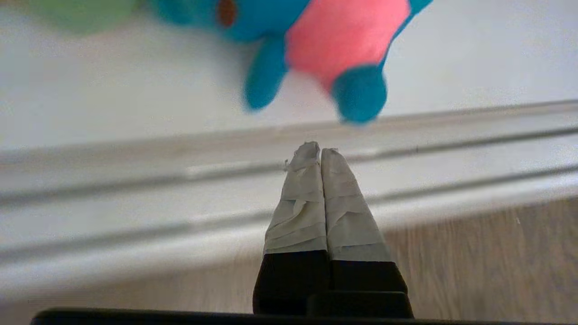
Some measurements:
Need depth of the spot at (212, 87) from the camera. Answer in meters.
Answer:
0.211 meters.
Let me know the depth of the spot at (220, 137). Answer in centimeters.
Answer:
It's about 21.8 centimeters away.
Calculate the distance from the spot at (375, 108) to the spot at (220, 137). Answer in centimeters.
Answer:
Looks like 11.1 centimeters.
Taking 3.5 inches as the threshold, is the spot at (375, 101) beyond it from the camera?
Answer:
Yes.
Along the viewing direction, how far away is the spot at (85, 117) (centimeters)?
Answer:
Close to 19.6 centimeters.
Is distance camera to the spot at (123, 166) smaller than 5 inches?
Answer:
No.
